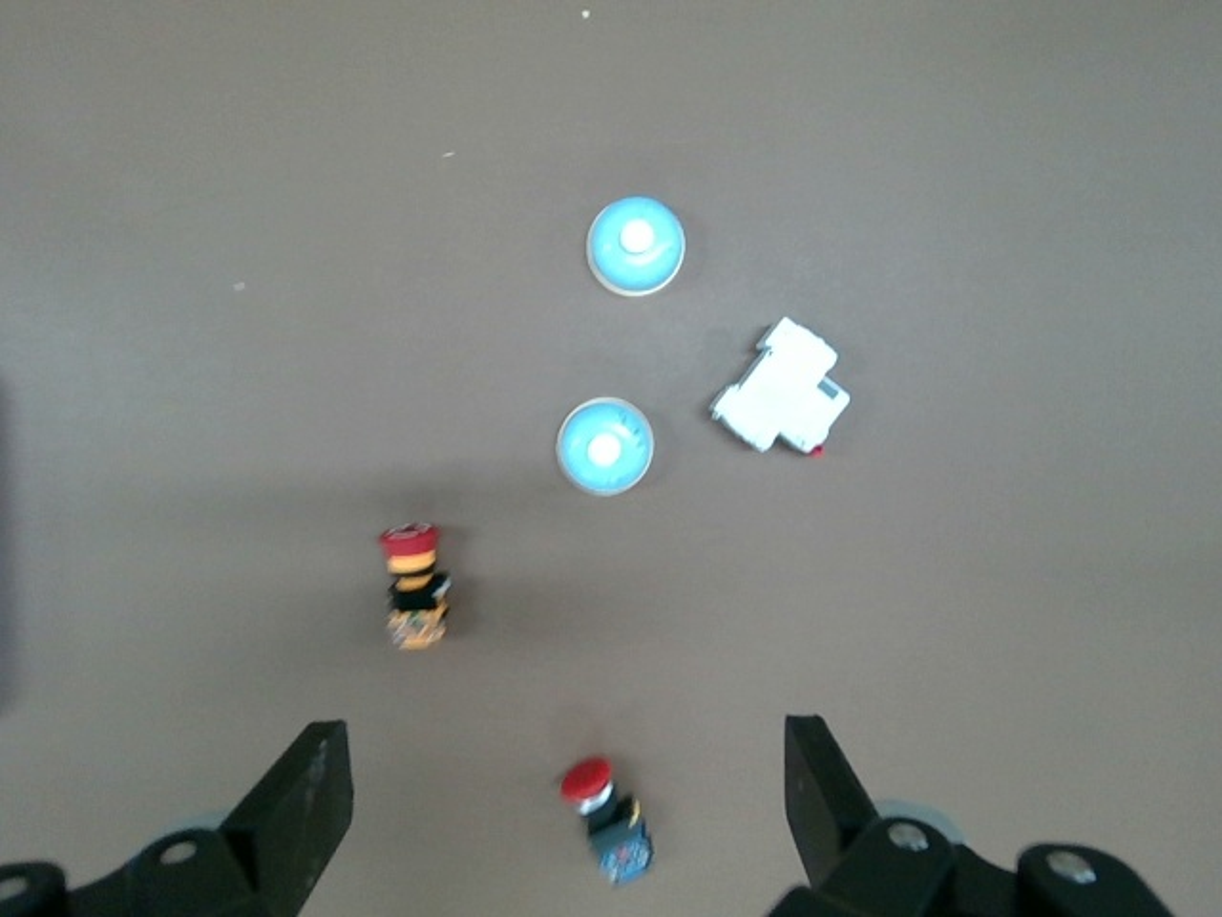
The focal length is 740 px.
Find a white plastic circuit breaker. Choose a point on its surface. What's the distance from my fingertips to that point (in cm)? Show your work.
Where the fingertips would meet: pixel (566, 730), depth ≈ 16.4 cm
White plastic circuit breaker: pixel (787, 400), depth ≈ 46.6 cm
Ahead = object depth - fingertip depth = 46.6 - 16.4 = 30.2 cm
Right of the fingertips ≈ 11.9 cm
Down from the fingertips ≈ -9.8 cm
Distance = √(ahead² + right² + down²) = √(30.2² + 11.9² + (-9.8)²) = 33.9 cm
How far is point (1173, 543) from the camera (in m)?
0.505
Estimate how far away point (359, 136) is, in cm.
48.7
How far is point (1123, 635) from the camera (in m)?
0.512
